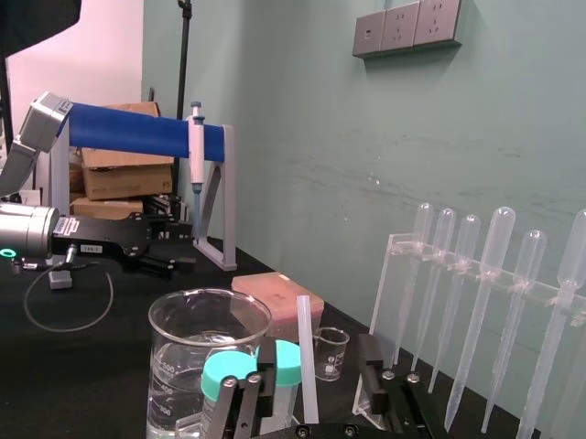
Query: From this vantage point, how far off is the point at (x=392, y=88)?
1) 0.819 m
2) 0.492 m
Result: 1) 0.819 m
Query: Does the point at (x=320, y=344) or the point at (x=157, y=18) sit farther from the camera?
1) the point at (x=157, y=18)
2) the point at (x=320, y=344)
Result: 1) the point at (x=157, y=18)
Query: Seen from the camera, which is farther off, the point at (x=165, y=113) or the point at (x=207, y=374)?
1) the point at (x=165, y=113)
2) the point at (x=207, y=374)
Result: 1) the point at (x=165, y=113)
